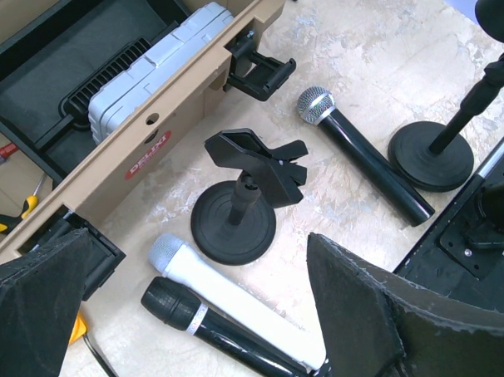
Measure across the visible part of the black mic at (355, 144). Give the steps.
Actual size ≈ 22.9 cm
Edge pixels: (303, 92), (429, 218)
Size in the image = √((429 − 303)² + (218 − 92)²) = 178 px
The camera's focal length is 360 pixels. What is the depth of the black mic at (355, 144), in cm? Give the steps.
Depth = focal length × actual size ÷ size in the image = 360 × 22.9 ÷ 178 = 46.3 cm
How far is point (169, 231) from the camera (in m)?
0.461
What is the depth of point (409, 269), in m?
0.455
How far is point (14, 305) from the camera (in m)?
0.089
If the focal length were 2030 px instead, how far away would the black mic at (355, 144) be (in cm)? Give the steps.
Depth = focal length × actual size ÷ size in the image = 2030 × 22.9 ÷ 178 = 261.2 cm
